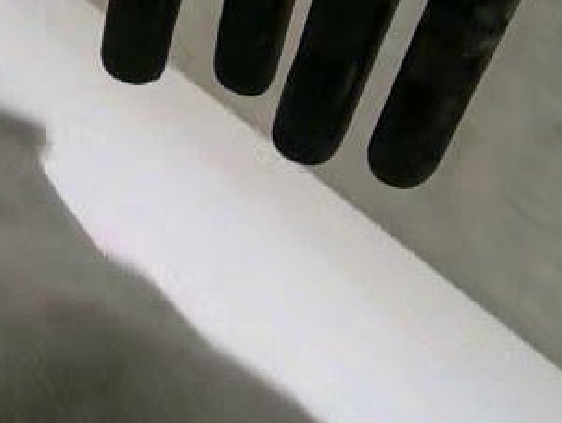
Okay, the spot at pixel (451, 240) versus the spot at pixel (128, 130): which one's closer to the camera? Format: JSON Answer: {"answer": "spot at pixel (128, 130)"}
Okay, the spot at pixel (546, 377) versus the spot at pixel (219, 255): which one's closer to the camera? Format: JSON Answer: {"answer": "spot at pixel (219, 255)"}
Okay, the spot at pixel (93, 149) versus the spot at pixel (247, 128): which one's closer to the camera? Format: JSON Answer: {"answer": "spot at pixel (93, 149)"}
How far back from the lens is the spot at pixel (538, 366) in m? Format: JSON Answer: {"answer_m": 0.609}
